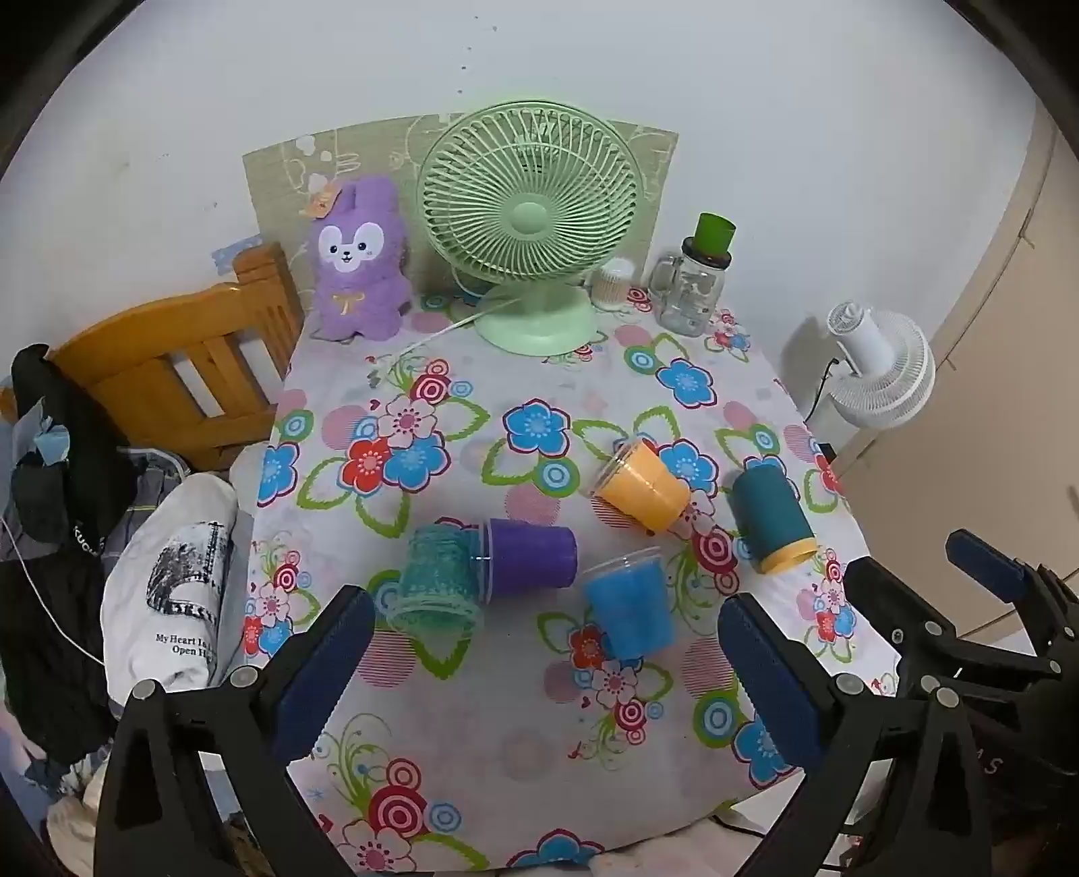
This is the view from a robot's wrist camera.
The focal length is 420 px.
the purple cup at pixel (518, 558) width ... 5.7 centimetres
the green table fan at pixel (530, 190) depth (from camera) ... 30.2 centimetres
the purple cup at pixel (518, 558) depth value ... 31.3 centimetres
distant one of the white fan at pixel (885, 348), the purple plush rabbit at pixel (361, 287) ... The white fan
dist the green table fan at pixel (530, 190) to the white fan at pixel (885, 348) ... 77.4 centimetres
